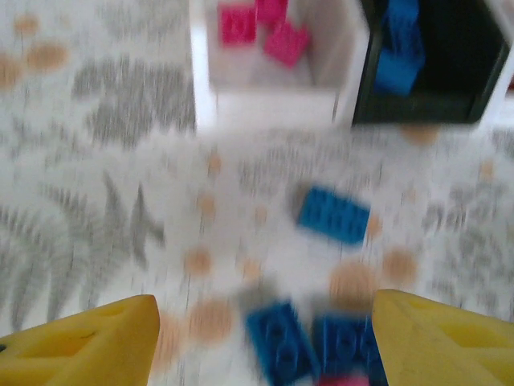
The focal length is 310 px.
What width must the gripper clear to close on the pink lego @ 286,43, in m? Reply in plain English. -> To grasp the pink lego @ 286,43, the gripper must open about 0.033 meters.
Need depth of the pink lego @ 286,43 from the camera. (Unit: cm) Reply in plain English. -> The z-distance from the camera to the pink lego @ 286,43 is 27.7 centimeters.
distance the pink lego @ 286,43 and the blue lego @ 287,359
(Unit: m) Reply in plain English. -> The estimated distance from the blue lego @ 287,359 to the pink lego @ 286,43 is 0.250 meters.
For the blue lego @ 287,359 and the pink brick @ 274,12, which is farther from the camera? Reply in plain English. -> In terms of distance to the camera, between the blue lego @ 287,359 and the pink brick @ 274,12 the larger belongs to the pink brick.
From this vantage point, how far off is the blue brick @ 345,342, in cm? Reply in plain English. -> From where the picture was taken, the blue brick @ 345,342 is about 19.8 centimeters away.
